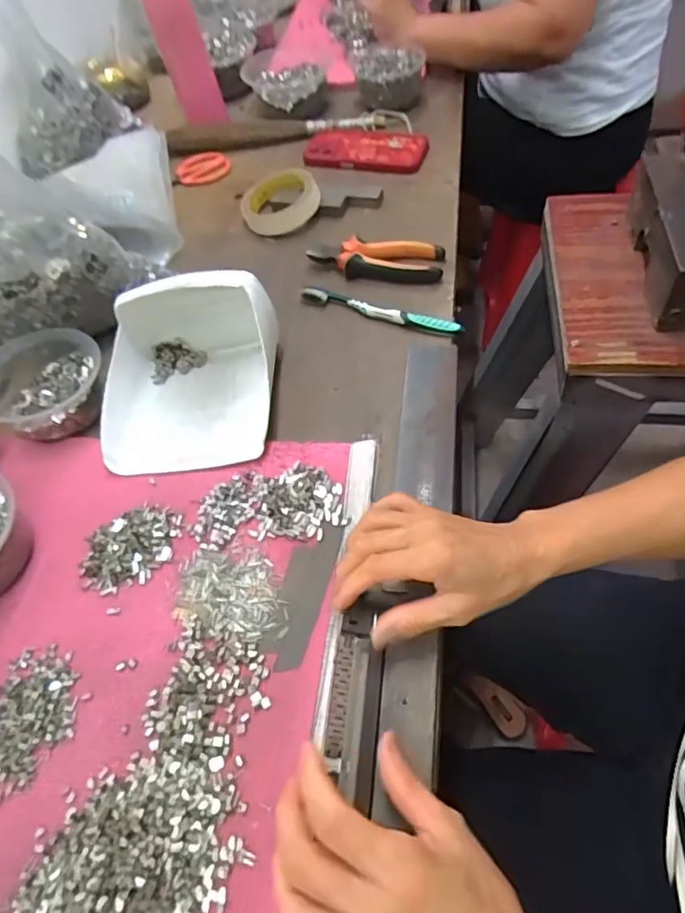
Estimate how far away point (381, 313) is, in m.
0.56
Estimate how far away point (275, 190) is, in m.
0.69
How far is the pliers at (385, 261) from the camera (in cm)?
61.9
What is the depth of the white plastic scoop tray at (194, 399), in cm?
49.4
